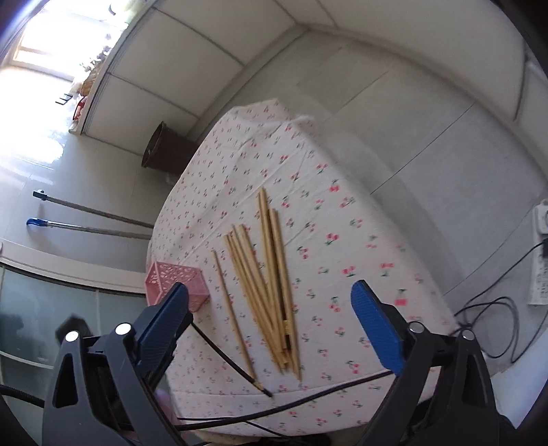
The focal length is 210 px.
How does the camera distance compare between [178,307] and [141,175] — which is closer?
[178,307]

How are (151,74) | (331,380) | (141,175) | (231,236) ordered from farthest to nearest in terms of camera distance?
1. (141,175)
2. (151,74)
3. (231,236)
4. (331,380)

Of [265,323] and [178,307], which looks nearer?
[178,307]

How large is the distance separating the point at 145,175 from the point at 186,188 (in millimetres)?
757

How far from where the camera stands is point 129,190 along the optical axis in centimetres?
90.7

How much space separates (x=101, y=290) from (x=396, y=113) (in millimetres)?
1017

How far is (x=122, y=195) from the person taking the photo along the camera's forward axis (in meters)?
0.858

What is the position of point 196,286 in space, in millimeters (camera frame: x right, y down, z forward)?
(-138, 111, 365)

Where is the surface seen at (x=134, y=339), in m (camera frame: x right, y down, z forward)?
(-0.053, 0.044, 0.061)

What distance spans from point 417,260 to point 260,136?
330mm

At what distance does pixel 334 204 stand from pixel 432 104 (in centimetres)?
49.8

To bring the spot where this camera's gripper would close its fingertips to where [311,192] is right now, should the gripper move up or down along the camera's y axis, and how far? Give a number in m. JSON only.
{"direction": "up", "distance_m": 0.082}

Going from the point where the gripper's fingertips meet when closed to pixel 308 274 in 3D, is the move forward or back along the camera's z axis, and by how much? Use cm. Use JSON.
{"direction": "forward", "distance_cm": 12.3}

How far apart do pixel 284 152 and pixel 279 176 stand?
42 mm

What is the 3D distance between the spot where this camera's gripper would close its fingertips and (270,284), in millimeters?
161

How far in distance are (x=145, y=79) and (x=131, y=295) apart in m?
1.019

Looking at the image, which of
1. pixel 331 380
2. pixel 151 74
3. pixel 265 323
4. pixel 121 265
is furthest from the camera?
pixel 151 74

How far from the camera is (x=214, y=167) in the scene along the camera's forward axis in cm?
44.6

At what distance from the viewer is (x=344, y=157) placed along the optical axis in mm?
543

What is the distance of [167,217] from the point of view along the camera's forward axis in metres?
0.572

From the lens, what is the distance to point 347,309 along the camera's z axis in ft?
0.685

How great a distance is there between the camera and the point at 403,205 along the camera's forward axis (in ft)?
1.366

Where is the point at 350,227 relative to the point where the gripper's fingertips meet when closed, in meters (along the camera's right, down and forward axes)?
(0.091, -0.036, 0.099)

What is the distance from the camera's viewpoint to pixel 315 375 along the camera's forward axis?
0.208 m

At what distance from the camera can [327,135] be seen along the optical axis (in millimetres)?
595

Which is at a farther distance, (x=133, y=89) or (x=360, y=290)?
(x=133, y=89)

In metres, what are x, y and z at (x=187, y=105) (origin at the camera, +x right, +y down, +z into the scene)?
(-0.465, -0.682, 0.981)
